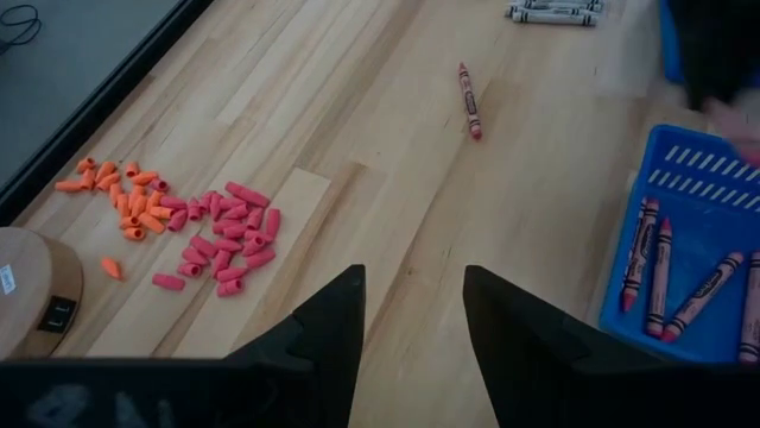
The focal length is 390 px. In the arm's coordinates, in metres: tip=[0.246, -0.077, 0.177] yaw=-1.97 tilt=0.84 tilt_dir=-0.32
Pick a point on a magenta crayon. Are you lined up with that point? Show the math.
Magenta crayon: pixel (710, 287)
Going straight down, the gripper lands at: (423, 368)
Error right in the picture ≈ 0.199 m
Error up in the picture ≈ 0.045 m
Picture right, in the arm's axes = (cos(yaw), sin(yaw)) = (cos(-1.97), sin(-1.97)) = (-0.389, -0.921)
Picture up, in the arm's axes = (-sin(yaw), cos(yaw)) = (0.921, -0.389)
Move = error right · picture right + error up · picture up = 0.199 · (-0.389, -0.921) + 0.045 · (0.921, -0.389) = (-0.036, -0.201) m
New position = tip + move = (0.246, -0.077) + (-0.036, -0.201) = (0.210, -0.278) m
Length of the move = √((-0.036)² + (-0.201)²) = 0.204 m
Lined up (within 0.02 m)? 0.204 ≥ 0.02, so no
